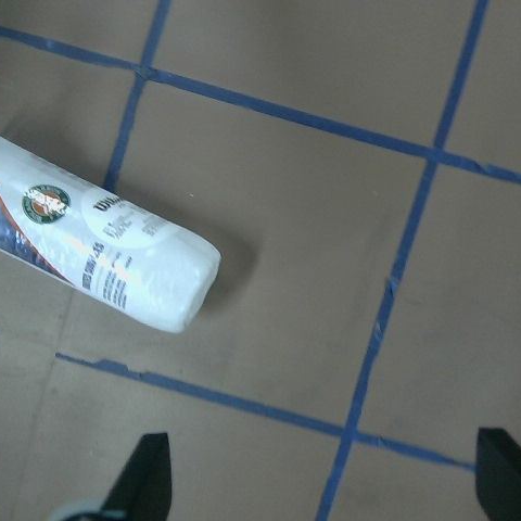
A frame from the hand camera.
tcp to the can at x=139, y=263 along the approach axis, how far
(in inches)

About 7.2 inches along the axis.

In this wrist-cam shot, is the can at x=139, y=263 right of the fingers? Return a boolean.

False

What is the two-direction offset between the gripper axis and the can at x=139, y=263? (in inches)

Move the gripper 4.3 inches left and 1.4 inches up.

